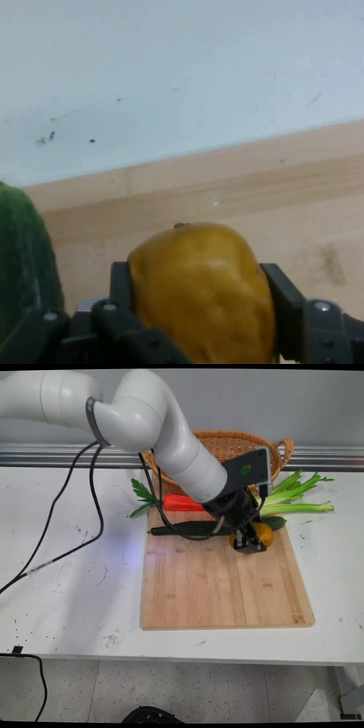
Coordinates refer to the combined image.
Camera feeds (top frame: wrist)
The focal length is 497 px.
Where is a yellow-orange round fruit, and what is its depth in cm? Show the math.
Position in the image: (204, 287)
Opposite edges: (135, 303), (270, 289)
Size in the image = √((270 - 135)² + (303 - 289)²) = 136 px
Actual size ≈ 4.1 cm
Depth = focal length × actual size / size in the image = 497 × 4.1 / 136 = 15.0 cm
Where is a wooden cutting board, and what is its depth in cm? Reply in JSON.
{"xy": [292, 189], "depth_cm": 27.7}
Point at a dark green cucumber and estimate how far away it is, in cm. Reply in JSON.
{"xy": [19, 254], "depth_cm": 26.7}
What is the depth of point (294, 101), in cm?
31.5
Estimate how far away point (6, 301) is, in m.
0.260
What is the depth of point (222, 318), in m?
0.143
